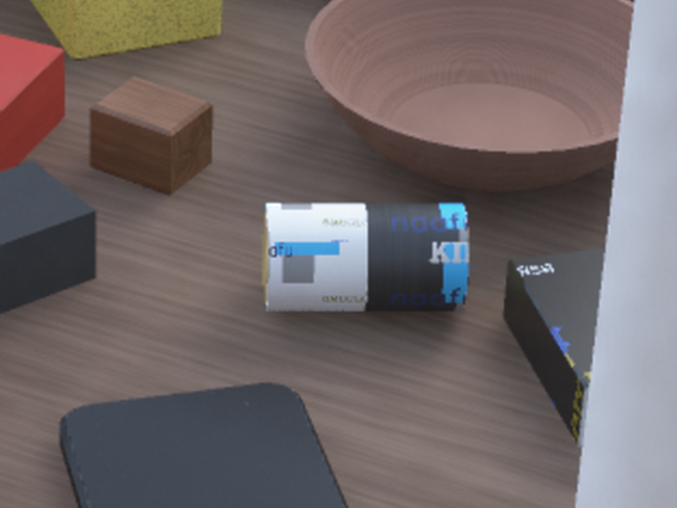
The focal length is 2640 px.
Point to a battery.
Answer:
(364, 258)

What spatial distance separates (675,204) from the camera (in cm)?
27.3

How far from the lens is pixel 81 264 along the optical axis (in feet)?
2.683

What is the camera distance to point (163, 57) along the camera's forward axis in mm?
944

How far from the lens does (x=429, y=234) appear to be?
797mm
